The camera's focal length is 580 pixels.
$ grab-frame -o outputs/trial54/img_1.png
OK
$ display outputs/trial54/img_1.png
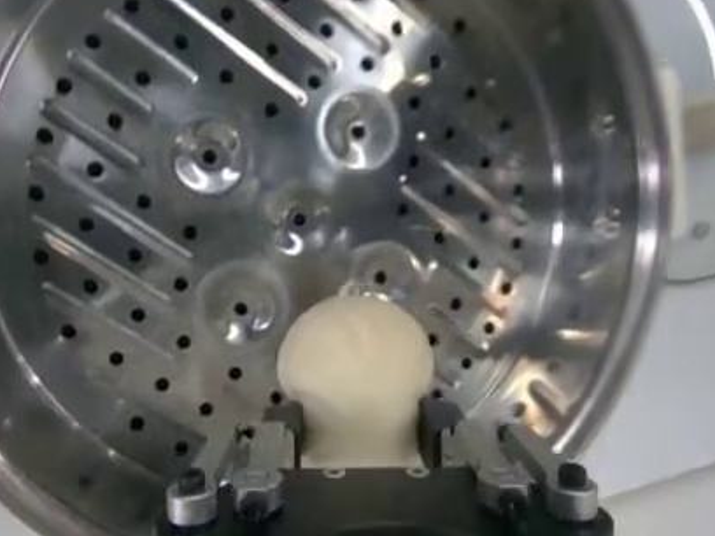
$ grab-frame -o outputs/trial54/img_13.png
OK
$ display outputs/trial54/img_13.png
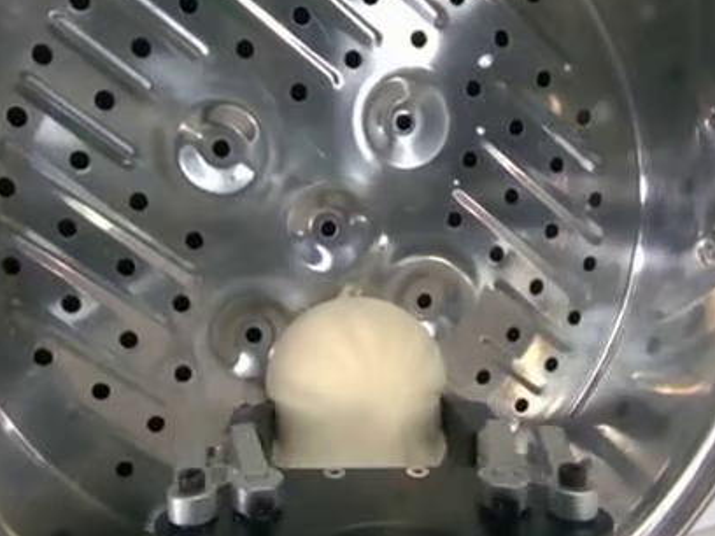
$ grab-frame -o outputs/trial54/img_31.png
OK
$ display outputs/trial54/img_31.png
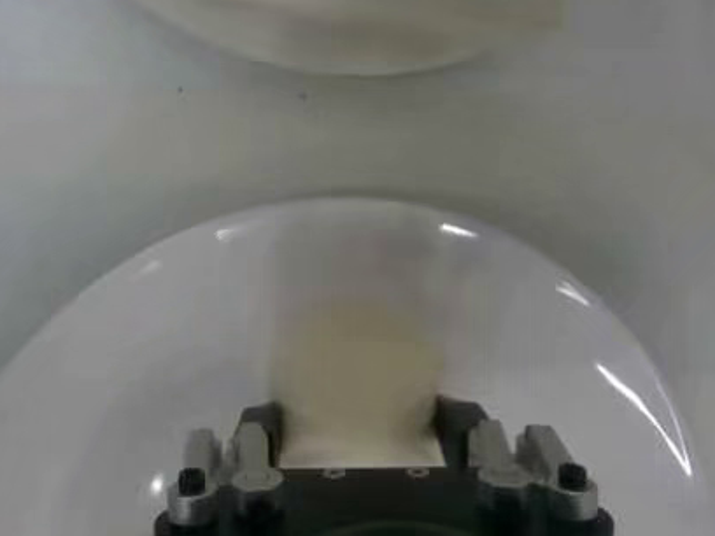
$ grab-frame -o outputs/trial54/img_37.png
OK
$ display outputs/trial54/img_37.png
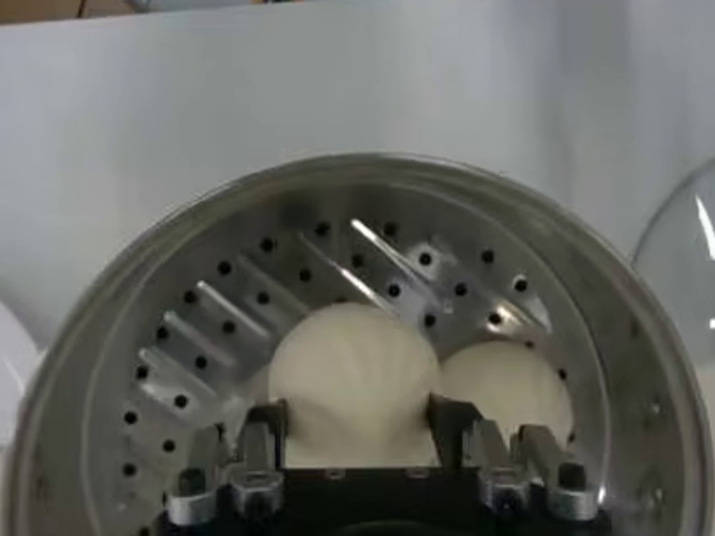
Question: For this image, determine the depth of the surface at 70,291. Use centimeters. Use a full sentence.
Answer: The image puts the surface at 70,291 at a depth of 42.3 cm.

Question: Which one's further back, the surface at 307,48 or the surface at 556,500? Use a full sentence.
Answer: Between the surface at 307,48 and the surface at 556,500, the object deeper in the scene is the surface at 307,48.

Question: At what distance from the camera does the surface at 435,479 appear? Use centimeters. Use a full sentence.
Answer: Measured from the camera, the surface at 435,479 is 15.9 cm away.

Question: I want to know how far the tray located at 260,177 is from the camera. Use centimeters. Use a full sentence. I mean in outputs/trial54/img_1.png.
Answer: From where the picture was taken, the tray located at 260,177 is about 27.3 cm away.

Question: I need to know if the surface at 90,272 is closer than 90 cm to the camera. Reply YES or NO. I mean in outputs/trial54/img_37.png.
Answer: YES

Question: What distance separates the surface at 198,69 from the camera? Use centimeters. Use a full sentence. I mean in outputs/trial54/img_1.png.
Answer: The distance from the camera to the surface at 198,69 is 25.9 cm.

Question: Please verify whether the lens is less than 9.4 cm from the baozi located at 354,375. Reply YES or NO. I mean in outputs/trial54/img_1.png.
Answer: NO

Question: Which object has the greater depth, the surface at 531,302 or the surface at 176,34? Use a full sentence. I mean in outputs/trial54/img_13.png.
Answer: Of the surface at 531,302 and the surface at 176,34, the one sitting further away is the surface at 531,302.

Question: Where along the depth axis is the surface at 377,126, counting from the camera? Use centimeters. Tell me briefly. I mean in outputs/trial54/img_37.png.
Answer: The depth at the surface at 377,126 is 44.8 cm.

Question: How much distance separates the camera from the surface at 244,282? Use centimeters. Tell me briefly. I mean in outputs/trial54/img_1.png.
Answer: The depth at the surface at 244,282 is 27.6 cm.

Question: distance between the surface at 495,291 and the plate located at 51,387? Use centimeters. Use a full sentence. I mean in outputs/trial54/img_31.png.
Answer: Measured in 3D, the distance from the surface at 495,291 to the plate located at 51,387 is 17.8 cm.

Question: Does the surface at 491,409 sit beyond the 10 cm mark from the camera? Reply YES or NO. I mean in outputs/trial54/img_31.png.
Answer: YES

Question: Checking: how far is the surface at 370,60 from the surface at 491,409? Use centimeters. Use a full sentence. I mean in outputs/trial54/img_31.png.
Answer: The surface at 370,60 and the surface at 491,409 sit about 15.8 cm from each other.

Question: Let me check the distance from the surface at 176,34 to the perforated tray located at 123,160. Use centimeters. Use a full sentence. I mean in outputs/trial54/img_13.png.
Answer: The vector from the surface at 176,34 to the perforated tray located at 123,160 has a length of 4.9 cm.

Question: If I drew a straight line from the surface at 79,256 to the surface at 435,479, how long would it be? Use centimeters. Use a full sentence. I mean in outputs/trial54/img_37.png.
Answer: Between the surface at 79,256 and the surface at 435,479, the distance is 35.5 cm.

